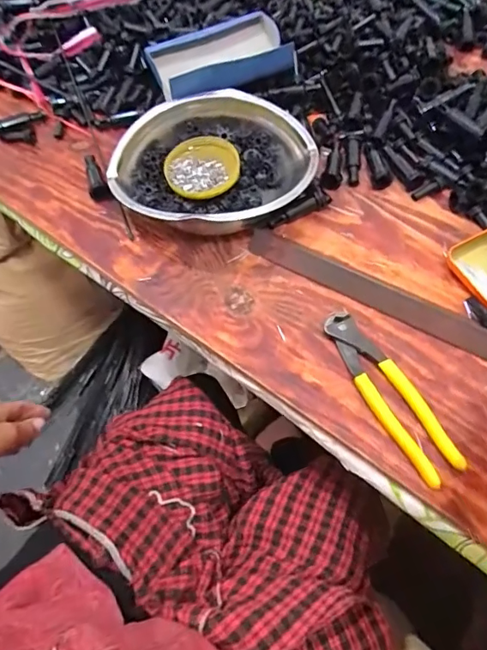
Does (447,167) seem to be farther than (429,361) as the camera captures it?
Yes

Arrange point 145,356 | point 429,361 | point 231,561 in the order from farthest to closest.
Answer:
point 145,356 > point 231,561 > point 429,361

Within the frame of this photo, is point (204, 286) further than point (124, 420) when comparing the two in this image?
No

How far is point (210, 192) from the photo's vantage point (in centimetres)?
52.7

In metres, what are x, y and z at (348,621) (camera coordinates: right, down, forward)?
(0.111, 0.309, 0.545)

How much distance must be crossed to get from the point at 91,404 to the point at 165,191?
0.811 m

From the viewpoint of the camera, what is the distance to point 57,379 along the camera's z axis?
129.1cm

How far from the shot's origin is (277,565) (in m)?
0.571

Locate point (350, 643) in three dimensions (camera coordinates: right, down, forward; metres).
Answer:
(0.109, 0.322, 0.529)

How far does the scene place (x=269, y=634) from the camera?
1.592 ft

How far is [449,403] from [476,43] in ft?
1.845

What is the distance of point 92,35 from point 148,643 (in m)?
0.705

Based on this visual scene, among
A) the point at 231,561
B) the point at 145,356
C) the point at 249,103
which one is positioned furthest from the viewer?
the point at 145,356

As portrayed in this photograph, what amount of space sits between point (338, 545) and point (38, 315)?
2.724ft

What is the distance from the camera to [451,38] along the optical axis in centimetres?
70.2

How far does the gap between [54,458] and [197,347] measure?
90.4 centimetres

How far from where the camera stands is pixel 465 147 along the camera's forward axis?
1.844ft

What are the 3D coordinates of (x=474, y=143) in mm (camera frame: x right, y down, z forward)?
(270, -212, 556)

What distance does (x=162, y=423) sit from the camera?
653 millimetres

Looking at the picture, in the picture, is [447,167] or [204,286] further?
[447,167]

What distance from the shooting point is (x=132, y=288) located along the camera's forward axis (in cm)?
51.2

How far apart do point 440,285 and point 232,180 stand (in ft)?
0.816

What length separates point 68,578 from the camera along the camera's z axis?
1.597ft
